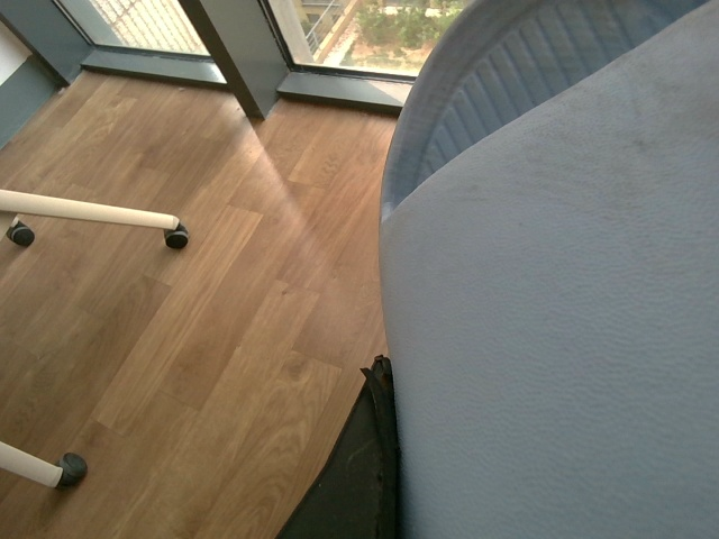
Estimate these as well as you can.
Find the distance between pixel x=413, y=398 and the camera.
0.074 m

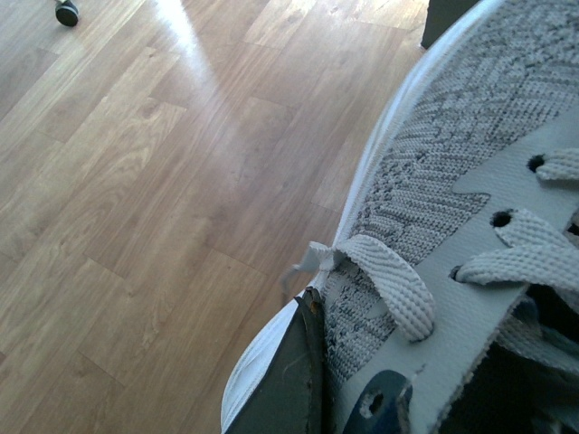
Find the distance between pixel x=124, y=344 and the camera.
0.551 m

